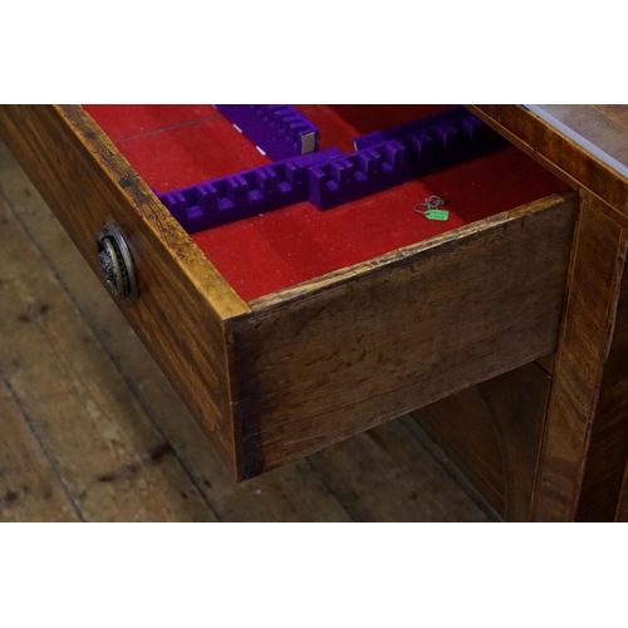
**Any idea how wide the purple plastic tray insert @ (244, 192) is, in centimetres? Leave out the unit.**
3.9

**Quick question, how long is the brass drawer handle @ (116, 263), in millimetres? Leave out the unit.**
71

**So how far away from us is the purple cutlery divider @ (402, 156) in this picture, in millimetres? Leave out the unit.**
1620

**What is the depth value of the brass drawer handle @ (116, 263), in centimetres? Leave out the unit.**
155.4

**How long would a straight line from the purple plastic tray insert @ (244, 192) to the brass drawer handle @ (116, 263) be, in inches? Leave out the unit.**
5.3

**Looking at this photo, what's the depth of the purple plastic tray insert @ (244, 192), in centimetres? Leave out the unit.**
159.3

